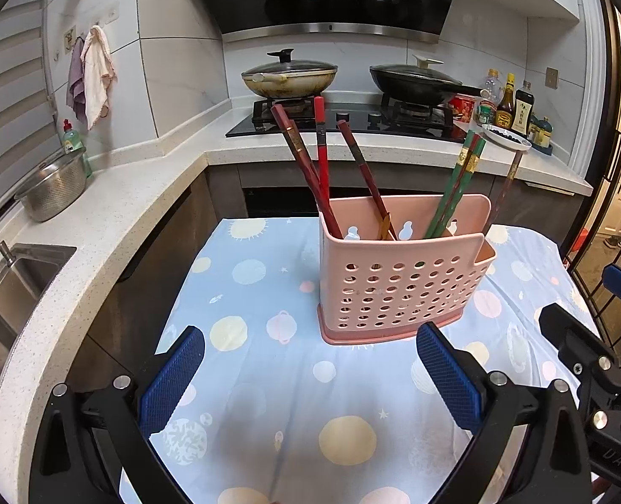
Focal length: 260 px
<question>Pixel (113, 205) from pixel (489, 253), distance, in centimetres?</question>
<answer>Roughly 63.7 cm.</answer>
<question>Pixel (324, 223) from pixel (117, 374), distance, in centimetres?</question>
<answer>Roughly 42.2 cm.</answer>
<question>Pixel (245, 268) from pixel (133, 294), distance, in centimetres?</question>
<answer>Roughly 22.0 cm.</answer>
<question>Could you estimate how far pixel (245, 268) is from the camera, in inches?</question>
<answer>Looks like 14.2 in.</answer>
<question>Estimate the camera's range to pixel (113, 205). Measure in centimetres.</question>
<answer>42.2 cm.</answer>
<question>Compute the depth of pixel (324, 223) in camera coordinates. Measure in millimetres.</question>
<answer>That's 196 mm.</answer>
